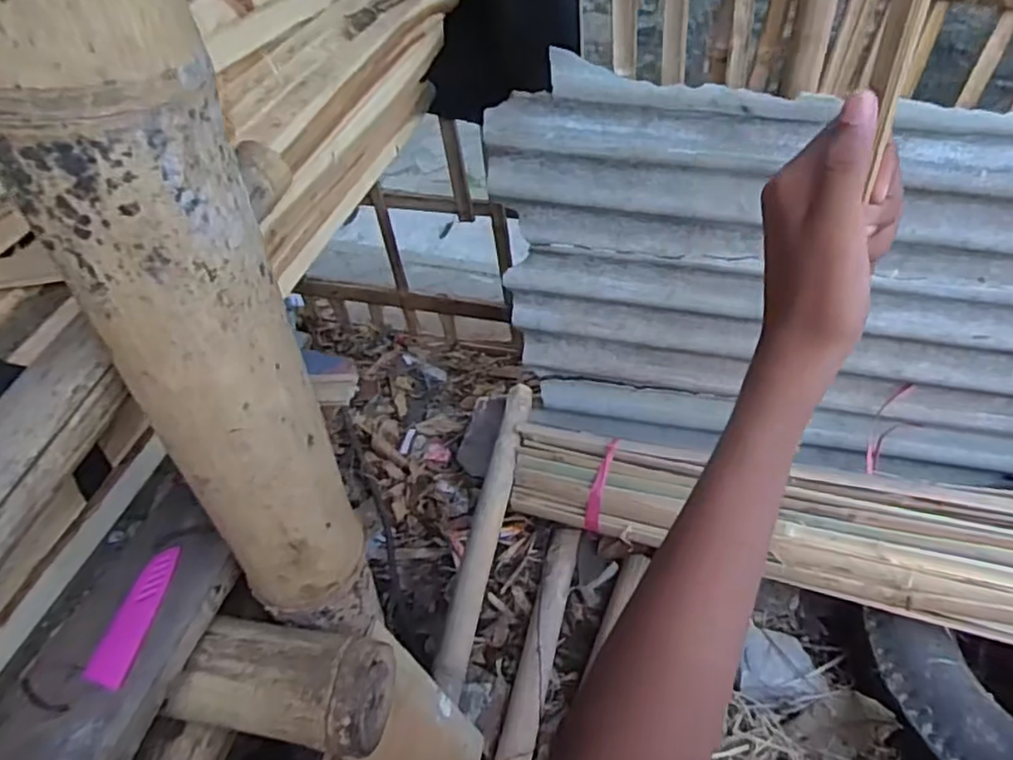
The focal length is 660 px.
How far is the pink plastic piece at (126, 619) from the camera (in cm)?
45.5
